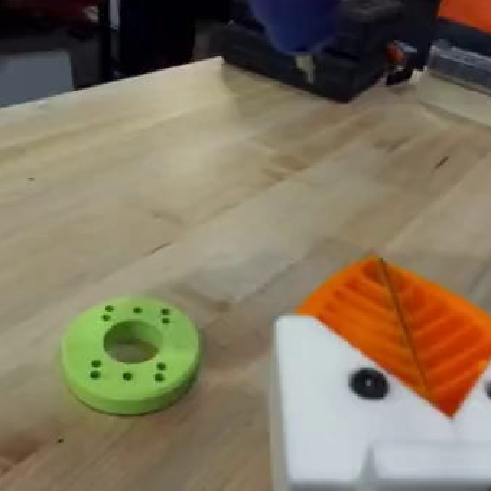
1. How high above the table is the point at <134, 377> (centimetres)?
It's 1.9 cm up.
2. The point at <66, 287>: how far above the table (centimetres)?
Its height is 0.0 cm.
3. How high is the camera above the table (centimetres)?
The camera is at 28.1 cm.
